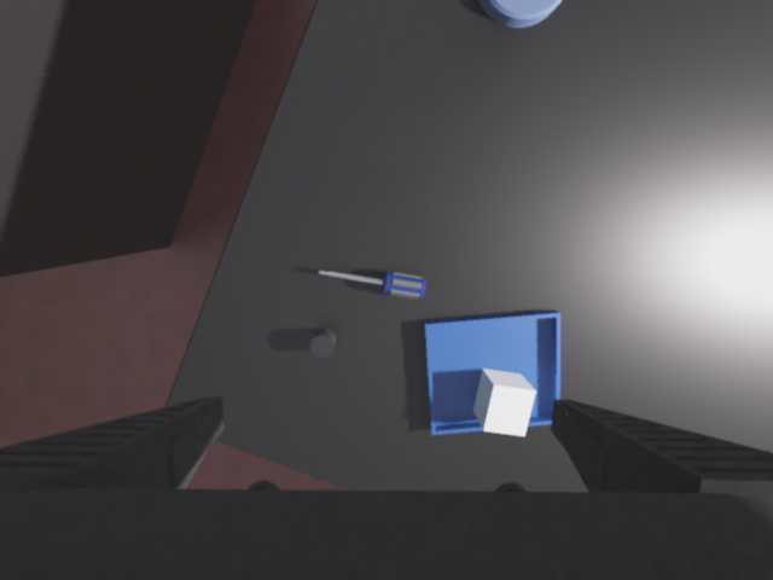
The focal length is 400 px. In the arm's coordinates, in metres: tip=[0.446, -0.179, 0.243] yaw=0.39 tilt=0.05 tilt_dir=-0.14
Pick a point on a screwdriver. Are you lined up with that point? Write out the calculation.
Screwdriver: at (389, 283)
Spot straight below the gripper: (375, 264)
Offset right in the image ≈ 0.014 m
Offset up in the image ≈ -0.016 m
Image right, in the arm's axes = (cos(yaw), sin(yaw)) = (cos(0.39), sin(0.39)) = (0.925, 0.380)
Image up, in the arm's axes = (-sin(yaw), cos(yaw)) = (-0.380, 0.925)
Move = offset right × image right + offset up × image up = 0.014 × (0.925, 0.380) + (-0.016) × (-0.380, 0.925) = (0.019, -0.009) m
Goal = tip + move = (0.446, -0.179) + (0.019, -0.009) = (0.465, -0.188) m
Distance to move = √(0.019² + (-0.009)²) = 0.021 m
Lined up (within 0.02 m)? 0.021 ≥ 0.02, so no
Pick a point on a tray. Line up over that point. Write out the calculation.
Tray: at (494, 351)
Spot straight below the gripper: (375, 264)
Offset right in the image ≈ 0.134 m
Offset up in the image ≈ -0.097 m
Image right, in the arm's axes = (cos(yaw), sin(yaw)) = (cos(0.39), sin(0.39)) = (0.925, 0.380)
Image up, in the arm's axes = (-sin(yaw), cos(yaw)) = (-0.380, 0.925)
Move = offset right × image right + offset up × image up = 0.134 × (0.925, 0.380) + (-0.097) × (-0.380, 0.925) = (0.161, -0.039) m
Goal = tip + move = (0.446, -0.179) + (0.161, -0.039) = (0.607, -0.218) m
Distance to move = √(0.161² + (-0.039)²) = 0.166 m
Already lined up (within 0.02 m)? 0.166 ≥ 0.02, so no
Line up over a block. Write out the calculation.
Block: at (504, 402)
Spot straight below the gripper: (375, 264)
Offset right in the image ≈ 0.134 m
Offset up in the image ≈ -0.138 m
Image right, in the arm's axes = (cos(yaw), sin(yaw)) = (cos(0.39), sin(0.39)) = (0.925, 0.380)
Image up, in the arm's axes = (-sin(yaw), cos(yaw)) = (-0.380, 0.925)
Move = offset right × image right + offset up × image up = 0.134 × (0.925, 0.380) + (-0.138) × (-0.380, 0.925) = (0.176, -0.077) m
Goal = tip + move = (0.446, -0.179) + (0.176, -0.077) = (0.622, -0.256) m
Distance to move = √(0.176² + (-0.077)²) = 0.192 m
Already lined up (within 0.02 m)? 0.192 ≥ 0.02, so no
